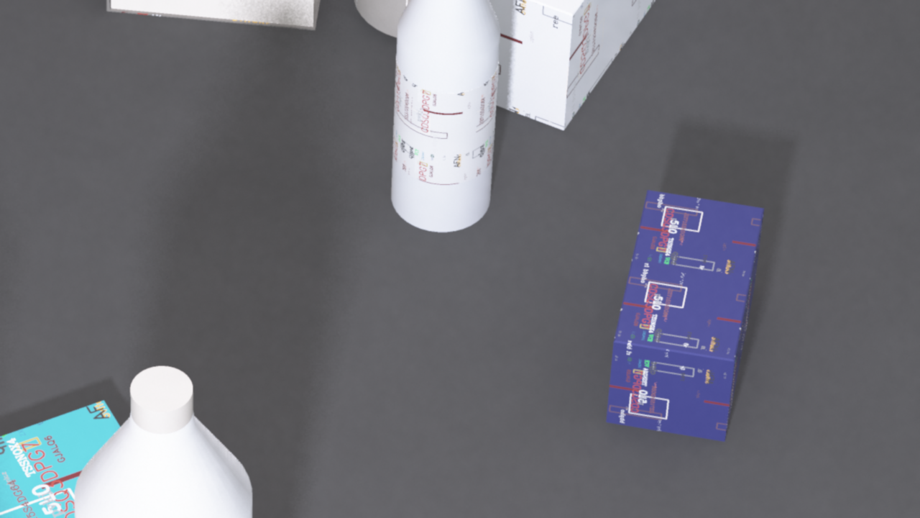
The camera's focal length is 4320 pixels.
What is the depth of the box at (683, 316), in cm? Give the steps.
Physical span ≈ 14.1 cm
Opposite edges: (661, 431), (706, 199)
Span in pixels = √((706 - 661)² + (431 - 199)²) = 236 px
Distance = focal length · physical span / span in pixels = 4320 · 14.1 / 236 = 258.1 cm
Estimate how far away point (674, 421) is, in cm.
248.2
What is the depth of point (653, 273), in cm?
248.2
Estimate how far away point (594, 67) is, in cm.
267.4
